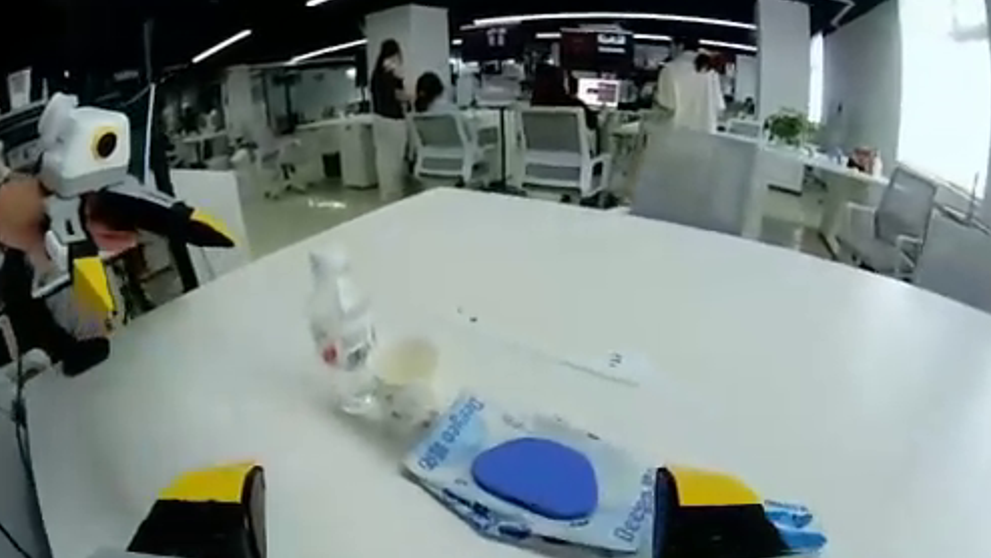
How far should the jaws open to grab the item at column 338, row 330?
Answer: 2 inches or so.
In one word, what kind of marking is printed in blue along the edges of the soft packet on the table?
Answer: Lettering
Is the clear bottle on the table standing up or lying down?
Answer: Standing upright
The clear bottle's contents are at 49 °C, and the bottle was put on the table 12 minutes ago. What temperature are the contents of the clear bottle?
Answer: The contents of the clear bottle are at 49 °C.
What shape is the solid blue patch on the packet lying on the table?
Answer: It is a rounded, roughly oval shape.
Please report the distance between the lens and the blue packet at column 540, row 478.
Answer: Roughly 13 inches.
